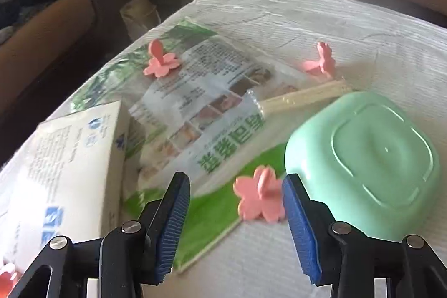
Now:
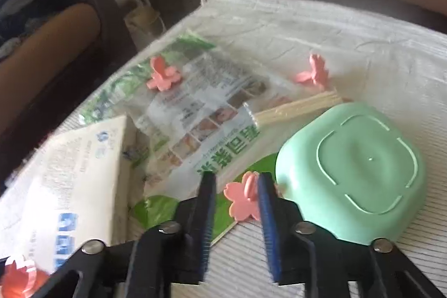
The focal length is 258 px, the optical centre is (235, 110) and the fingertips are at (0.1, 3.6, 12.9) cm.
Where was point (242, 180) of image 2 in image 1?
[254, 174]
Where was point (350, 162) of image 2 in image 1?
[367, 152]
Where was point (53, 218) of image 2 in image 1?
[39, 213]
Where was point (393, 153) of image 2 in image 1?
[409, 144]
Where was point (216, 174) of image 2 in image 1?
[218, 166]
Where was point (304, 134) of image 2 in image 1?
[316, 123]
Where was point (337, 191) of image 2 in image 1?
[355, 183]
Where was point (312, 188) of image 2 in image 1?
[328, 179]
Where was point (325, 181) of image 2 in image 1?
[342, 172]
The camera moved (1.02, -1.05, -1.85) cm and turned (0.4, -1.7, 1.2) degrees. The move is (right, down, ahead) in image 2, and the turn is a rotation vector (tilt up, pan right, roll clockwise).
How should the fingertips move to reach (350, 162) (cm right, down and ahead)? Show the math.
Same point in image 1: (367, 152)
Lens distortion: too large to triangulate
Depth by eye ≈ 17.5 cm
Right of the camera ≈ 8.5 cm
Down from the camera ≈ 3.8 cm
From the fingertips = (right, down, depth) - fingertips = (8.5, 3.8, 17.5) - (0.1, 3.6, 12.9) = (8.4, 0.2, 4.6) cm
Would closing now pinch that exact spot? no
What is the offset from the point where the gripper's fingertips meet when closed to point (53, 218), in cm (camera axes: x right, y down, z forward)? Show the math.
Same point in image 1: (39, 213)
Lens distortion: too large to triangulate
Depth by eye ≈ 18.6 cm
Right of the camera ≈ -17.5 cm
Down from the camera ≈ 10.4 cm
From the fingertips = (right, down, depth) - fingertips = (-17.5, 10.4, 18.6) - (0.1, 3.6, 12.9) = (-17.6, 6.8, 5.7) cm
Would closing now pinch that exact spot? no
